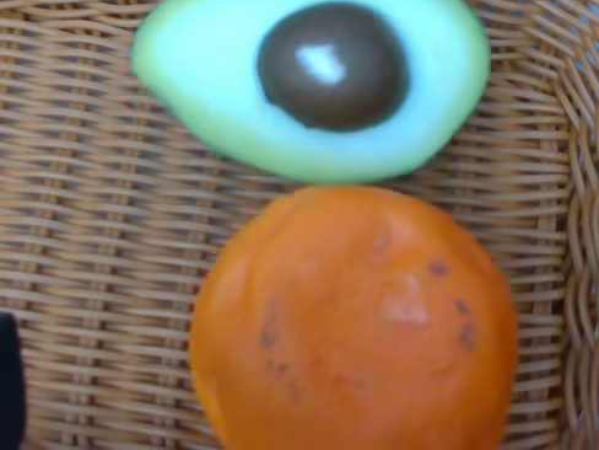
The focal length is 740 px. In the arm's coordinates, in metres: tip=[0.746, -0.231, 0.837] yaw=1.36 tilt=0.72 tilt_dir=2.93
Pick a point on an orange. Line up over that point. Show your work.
Orange: at (356, 321)
Spot straight below the gripper: (316, 364)
Gap right in the picture ≈ 0.008 m
Gap up in the picture ≈ 0.009 m
Picture right, in the arm's axes = (cos(yaw), sin(yaw)) = (cos(1.36), sin(1.36)) = (0.209, 0.978)
Picture up, in the arm's axes = (-sin(yaw), cos(yaw)) = (-0.978, 0.209)
Move = gap right * picture right + gap up * picture up = 0.008 * (0.209, 0.978) + 0.009 * (-0.978, 0.209) = (-0.007, 0.010) m
New position = tip + move = (0.746, -0.231) + (-0.007, 0.010) = (0.739, -0.221) m
Distance to move = sqrt((-0.007)^2 + 0.010^2) = 0.012 m
Lined up before moving (within 0.02 m)? 0.012 < 0.02, so yes
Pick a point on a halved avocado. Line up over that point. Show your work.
Halved avocado: at (313, 58)
Spot straight below the gripper: (316, 364)
Gap right in the picture ≈ 0.000 m
Gap up in the picture ≈ 0.071 m
Picture right, in the arm's axes = (cos(yaw), sin(yaw)) = (cos(1.36), sin(1.36)) = (0.209, 0.978)
Picture up, in the arm's axes = (-sin(yaw), cos(yaw)) = (-0.978, 0.209)
Move = gap right * picture right + gap up * picture up = 0.000 * (0.209, 0.978) + 0.071 * (-0.978, 0.209) = (-0.069, 0.015) m
New position = tip + move = (0.746, -0.231) + (-0.069, 0.015) = (0.677, -0.216) m
Distance to move = sqrt((-0.069)^2 + 0.015^2) = 0.071 m
Lined up before moving (within 0.02 m)? 0.071 >= 0.02, so no
